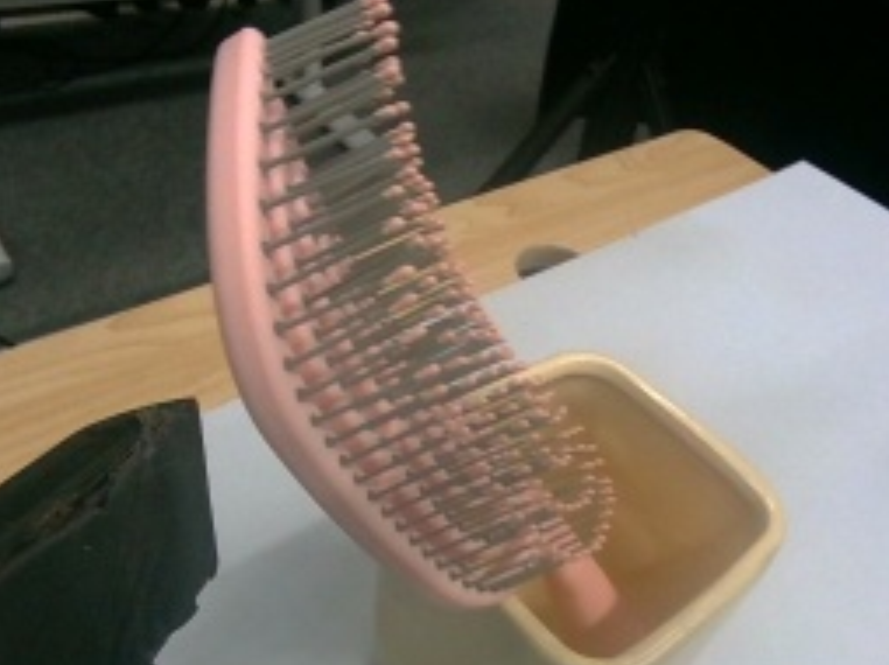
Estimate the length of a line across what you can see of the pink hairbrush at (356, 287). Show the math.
Real size ≈ 10.6 cm
Opposite edges: (241, 34), (500, 601)
Size in pixels = √((500 − 241)² + (601 − 34)²) = 623 px
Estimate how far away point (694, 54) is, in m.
1.349
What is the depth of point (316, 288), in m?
0.099
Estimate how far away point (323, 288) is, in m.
0.100
